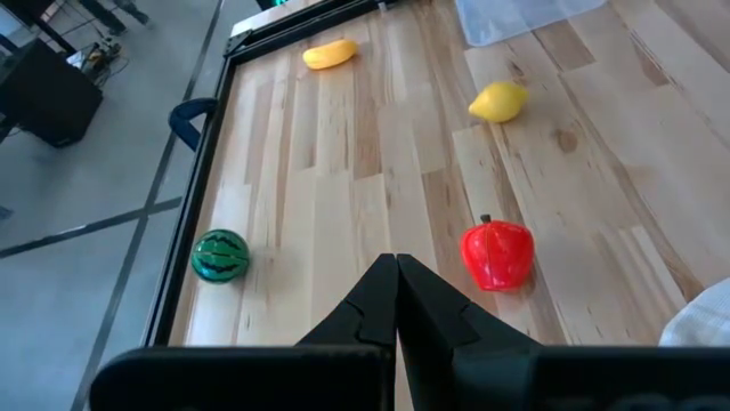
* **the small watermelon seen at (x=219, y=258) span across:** 0.06 m
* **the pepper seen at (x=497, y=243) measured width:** 0.06 m
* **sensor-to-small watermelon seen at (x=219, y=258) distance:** 0.40 m
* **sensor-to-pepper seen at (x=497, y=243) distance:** 0.30 m
